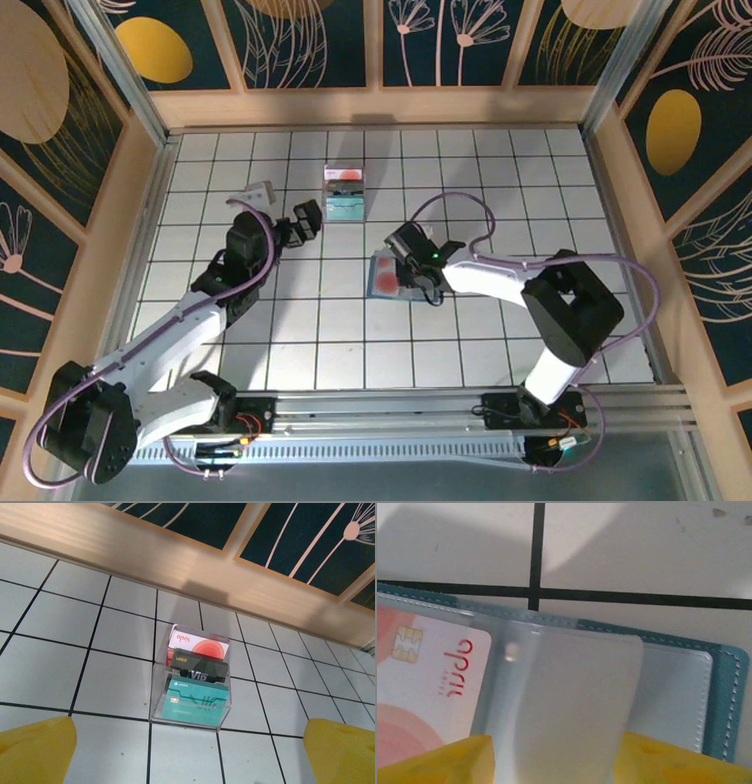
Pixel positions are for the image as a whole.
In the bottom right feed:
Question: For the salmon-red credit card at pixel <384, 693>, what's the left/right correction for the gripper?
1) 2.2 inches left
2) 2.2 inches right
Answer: 1

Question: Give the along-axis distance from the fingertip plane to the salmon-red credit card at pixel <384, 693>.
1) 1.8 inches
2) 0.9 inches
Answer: 2

